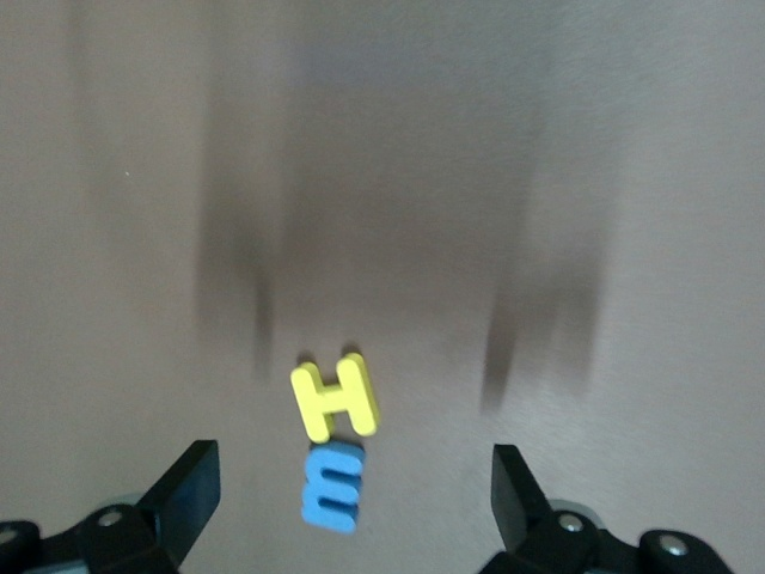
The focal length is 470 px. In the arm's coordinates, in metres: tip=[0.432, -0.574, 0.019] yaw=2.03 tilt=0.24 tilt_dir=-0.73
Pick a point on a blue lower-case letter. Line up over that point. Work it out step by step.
Blue lower-case letter: at (332, 463)
Spot straight below the gripper: (373, 436)
Offset right in the picture: about -0.017 m
Offset up in the picture: about -0.012 m
Picture right, in the arm's axes = (cos(yaw), sin(yaw)) = (cos(2.03), sin(2.03)) = (-0.443, 0.896)
Picture up, in the arm's axes = (-sin(yaw), cos(yaw)) = (-0.896, -0.443)
Move = offset right * picture right + offset up * picture up = -0.017 * (-0.443, 0.896) + (-0.012) * (-0.896, -0.443) = (0.018, -0.010) m
Goal = tip + move = (0.432, -0.574) + (0.018, -0.010) = (0.450, -0.584) m
Length of the move = sqrt(0.018^2 + (-0.010)^2) = 0.021 m
Lined up before the move (within 0.02 m)? 0.021 >= 0.02, so no
